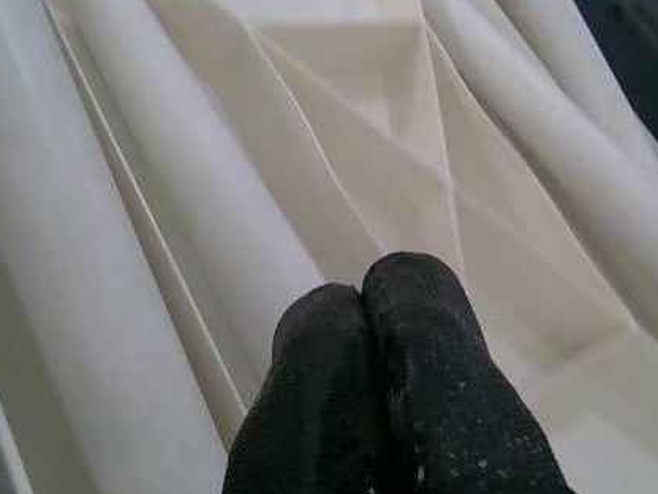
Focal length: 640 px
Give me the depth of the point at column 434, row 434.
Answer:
Approximately 0.060 m.
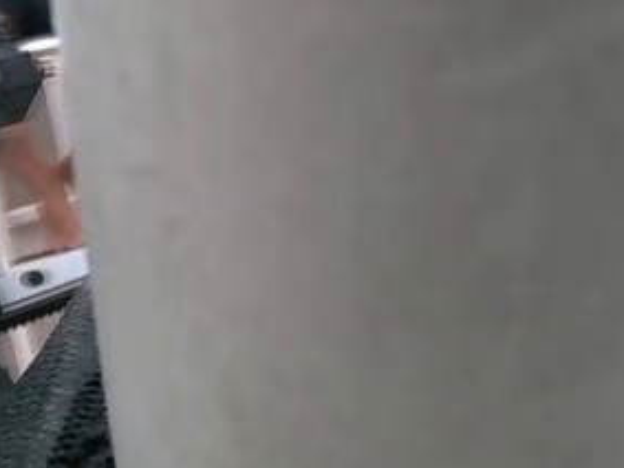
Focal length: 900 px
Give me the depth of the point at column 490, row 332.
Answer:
Approximately 0.056 m.
